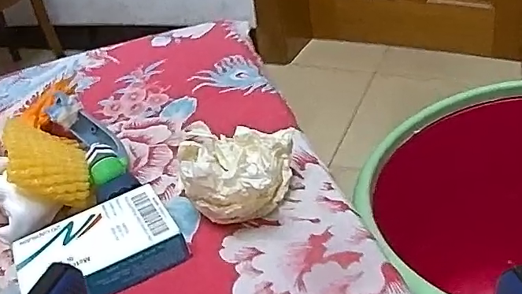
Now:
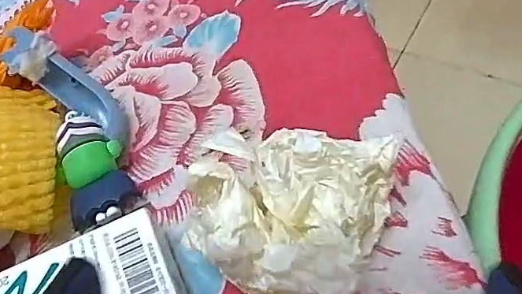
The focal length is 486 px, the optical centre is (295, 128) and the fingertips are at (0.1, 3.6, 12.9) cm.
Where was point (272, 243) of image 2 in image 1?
[225, 174]
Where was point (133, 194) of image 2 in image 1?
[139, 183]
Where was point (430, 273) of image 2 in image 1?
[320, 207]
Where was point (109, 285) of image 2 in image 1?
[129, 218]
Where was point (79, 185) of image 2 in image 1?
[103, 182]
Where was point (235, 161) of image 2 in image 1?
[203, 141]
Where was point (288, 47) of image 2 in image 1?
[229, 112]
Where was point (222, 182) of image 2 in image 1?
[198, 148]
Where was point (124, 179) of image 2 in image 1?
[132, 178]
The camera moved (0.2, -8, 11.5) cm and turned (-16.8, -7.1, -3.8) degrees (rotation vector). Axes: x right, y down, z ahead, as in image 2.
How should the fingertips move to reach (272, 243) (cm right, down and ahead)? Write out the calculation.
Match in image 1: (225, 174)
Lens distortion: small
With the camera's turn undone = (225, 174) rotated by (16.8, 7.1, 3.8) degrees = (287, 27)
Parallax in y = 27 - 243 = -216 px
Pixels from centre = 27 - 128 = -101 px
Depth = (focal length · move down - pixels from centre · move ahead) / parallax = (486 · (-8) - (-101) · 11.5) / (-216) = (-3888 - (-1161.5)) / (-216) = -2726.5 / (-216) = 12.6 cm
Right of the camera = (x - centre x) · depth / focal length = (272 - 295) · 12.6 / 486 = -0.6 cm
Down from the camera = (y - centre y) · depth / focal length = (243 - 128) · 12.6 / 486 = 3.0 cm
From the fingertips = (right, down, depth) - fingertips = (-0.6, 3.0, 12.6) - (0.1, 3.6, 12.9) = (-0.7, -0.6, -0.3) cm
Between the fingers? yes
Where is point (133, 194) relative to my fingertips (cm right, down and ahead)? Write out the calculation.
Match in image 1: (139, 183)
Lens distortion: small
With the camera's turn undone = (139, 183) rotated by (16.8, 7.1, 3.8) degrees = (204, 31)
Parallax in y = 31 - 194 = -163 px
Pixels from centre = 31 - 128 = -97 px
Depth = (focal length · move down - pixels from centre · move ahead) / parallax = (486 · (-8) - (-97) · 11.5) / (-163) = (-3888 - (-1115.5)) / (-163) = -2772.5 / (-163) = 17.0 cm
Right of the camera ≈ -5.9 cm
Down from the camera ≈ 2.4 cm
From the fingertips = (right, down, depth) - fingertips = (-5.9, 2.4, 17.0) - (0.1, 3.6, 12.9) = (-6.0, -1.2, 4.1) cm
Between the fingers? no
